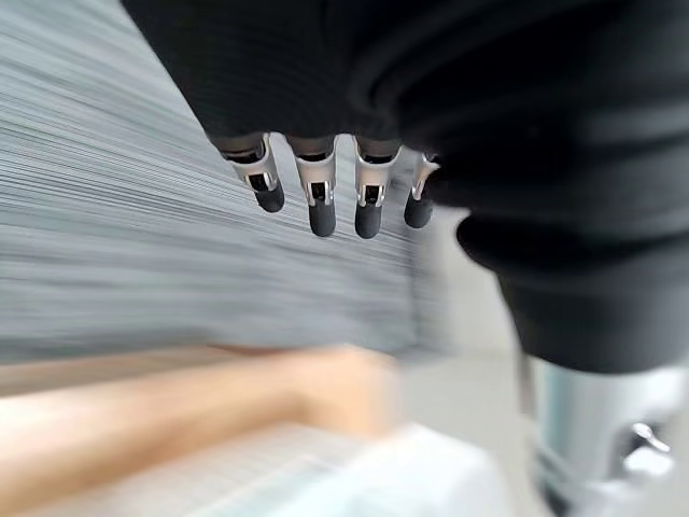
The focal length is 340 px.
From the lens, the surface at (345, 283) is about 91.8 centimeters away.
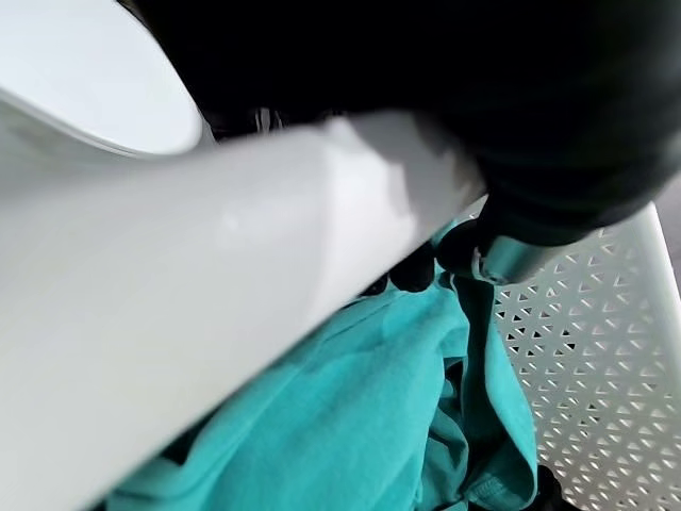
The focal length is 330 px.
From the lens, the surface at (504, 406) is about 17.7 centimeters away.
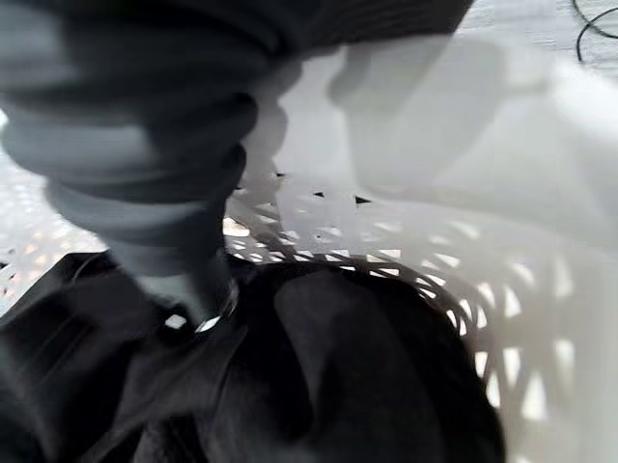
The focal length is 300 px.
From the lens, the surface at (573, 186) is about 6.7 centimeters away.
